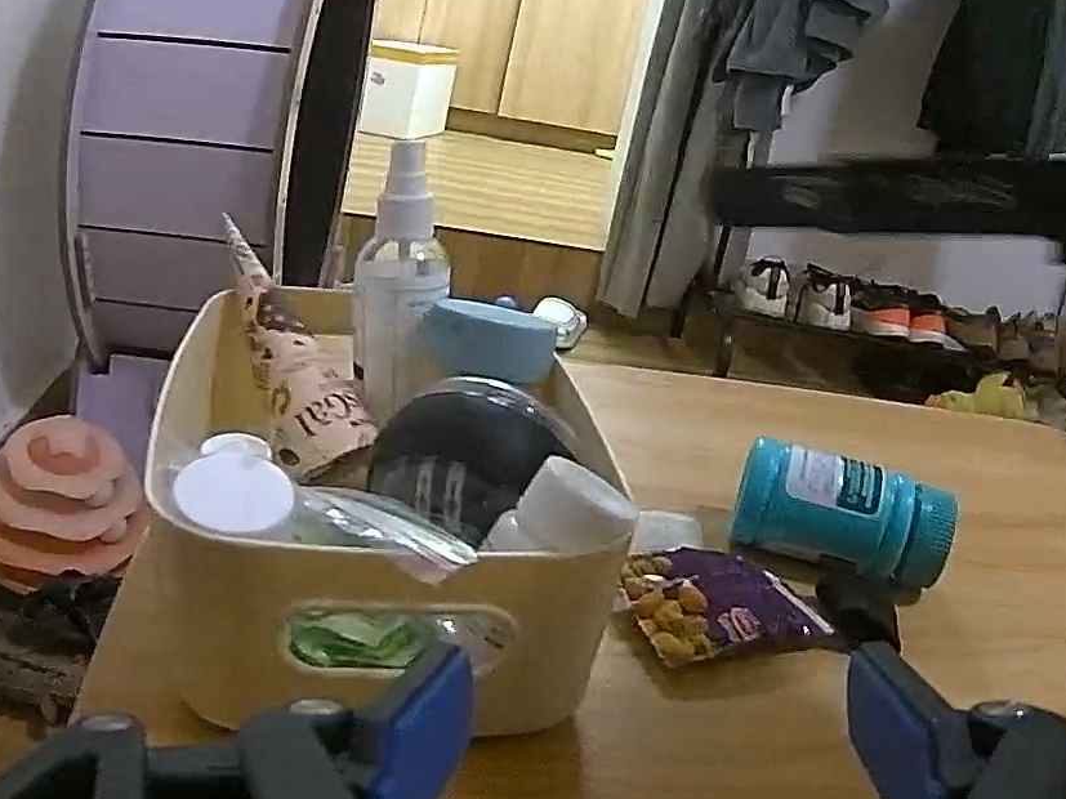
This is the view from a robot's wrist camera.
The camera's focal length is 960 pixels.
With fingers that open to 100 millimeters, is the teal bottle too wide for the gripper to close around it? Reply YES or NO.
NO

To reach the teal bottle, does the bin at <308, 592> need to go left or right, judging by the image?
right

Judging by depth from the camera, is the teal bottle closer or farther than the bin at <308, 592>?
farther

